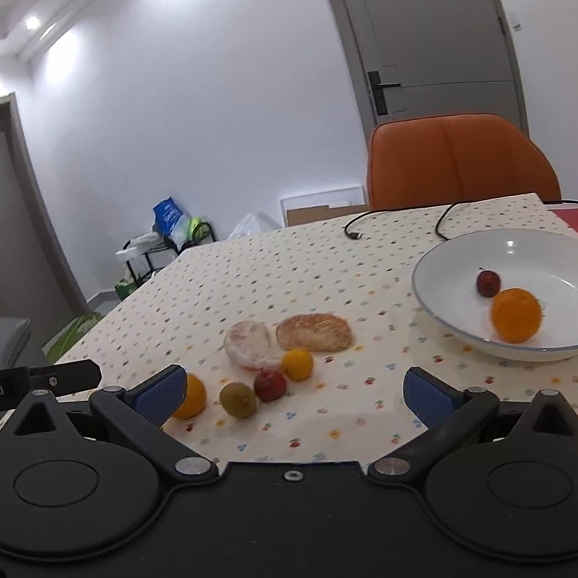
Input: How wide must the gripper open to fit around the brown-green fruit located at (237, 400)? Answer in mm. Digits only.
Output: 29
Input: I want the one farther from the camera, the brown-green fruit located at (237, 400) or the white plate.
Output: white plate
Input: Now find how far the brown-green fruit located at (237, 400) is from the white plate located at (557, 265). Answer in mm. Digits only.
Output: 327
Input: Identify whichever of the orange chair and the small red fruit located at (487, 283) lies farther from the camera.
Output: orange chair
